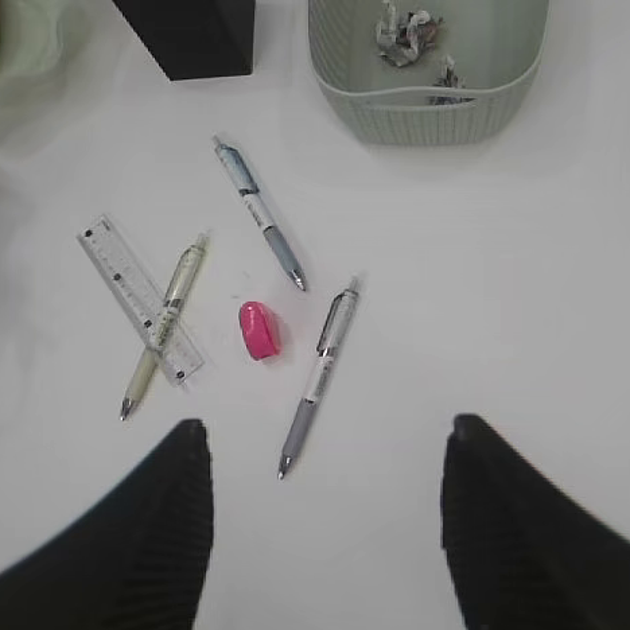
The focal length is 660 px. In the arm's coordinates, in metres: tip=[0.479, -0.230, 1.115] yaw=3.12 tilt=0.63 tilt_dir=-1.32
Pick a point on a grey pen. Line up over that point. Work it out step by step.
Grey pen: pixel (236, 167)
Going straight down, the gripper lands at: (412, 419)
Offset right in the image ≈ -0.131 m
Offset up in the image ≈ 0.195 m
Image right, in the arm's axes = (cos(yaw), sin(yaw)) = (cos(3.12), sin(3.12)) = (-1.000, 0.022)
Image up, in the arm's axes = (-sin(yaw), cos(yaw)) = (-0.022, -1.000)
Move = offset right × image right + offset up × image up = -0.131 × (-1.000, 0.022) + 0.195 × (-0.022, -1.000) = (0.127, -0.198) m
Goal = tip + move = (0.479, -0.230) + (0.127, -0.198) = (0.606, -0.428) m
Distance to move = √(0.127² + (-0.198)²) = 0.235 m
Lined up to begin with (within 0.02 m)? 0.235 ≥ 0.02, so no
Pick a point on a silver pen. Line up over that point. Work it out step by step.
Silver pen: pixel (341, 315)
Going straight down, the gripper lands at: (412, 419)
Offset right in the image ≈ -0.048 m
Offset up in the image ≈ 0.073 m
Image right, in the arm's axes = (cos(yaw), sin(yaw)) = (cos(3.12), sin(3.12)) = (-1.000, 0.022)
Image up, in the arm's axes = (-sin(yaw), cos(yaw)) = (-0.022, -1.000)
Move = offset right × image right + offset up × image up = -0.048 × (-1.000, 0.022) + 0.073 × (-0.022, -1.000) = (0.046, -0.074) m
Goal = tip + move = (0.479, -0.230) + (0.046, -0.074) = (0.525, -0.304) m
Distance to move = √(0.046² + (-0.074)²) = 0.087 m
Lined up to begin with (within 0.02 m)? 0.087 ≥ 0.02, so no
